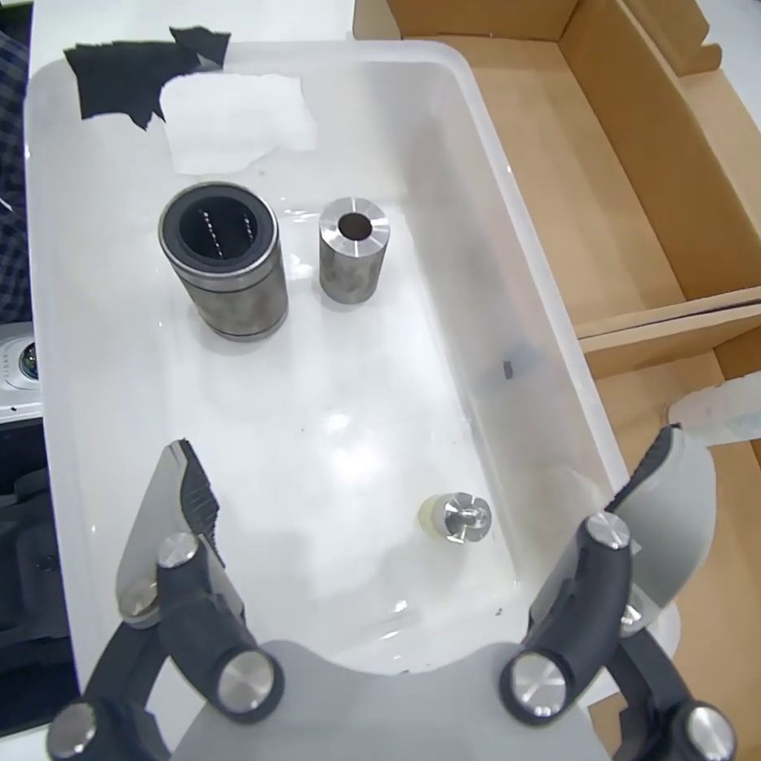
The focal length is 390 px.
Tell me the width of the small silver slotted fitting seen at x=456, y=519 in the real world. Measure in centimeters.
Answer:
2.5 centimeters wide.
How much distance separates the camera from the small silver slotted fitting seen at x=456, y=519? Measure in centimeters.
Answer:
19.2 centimeters, roughly.
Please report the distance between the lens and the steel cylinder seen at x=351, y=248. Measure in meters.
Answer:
Close to 0.206 meters.
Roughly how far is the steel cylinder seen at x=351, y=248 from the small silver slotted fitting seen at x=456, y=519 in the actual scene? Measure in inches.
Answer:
Approximately 5.9 inches.
